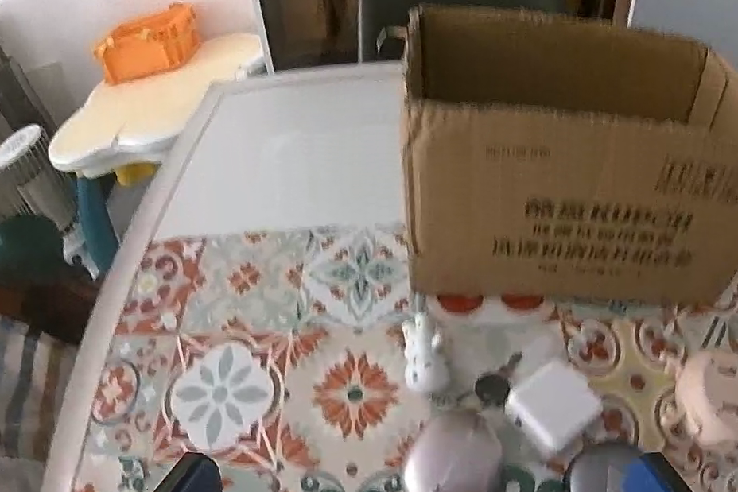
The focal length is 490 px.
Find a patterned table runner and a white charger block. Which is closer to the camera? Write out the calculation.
Patterned table runner: pixel (253, 346), depth: about 32.0 cm
White charger block: pixel (553, 407), depth: about 26.0 cm
Depths: 26.0 < 32.0
Answer: white charger block
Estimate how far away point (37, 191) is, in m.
1.06
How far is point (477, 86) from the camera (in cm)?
33.7
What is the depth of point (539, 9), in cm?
73.5
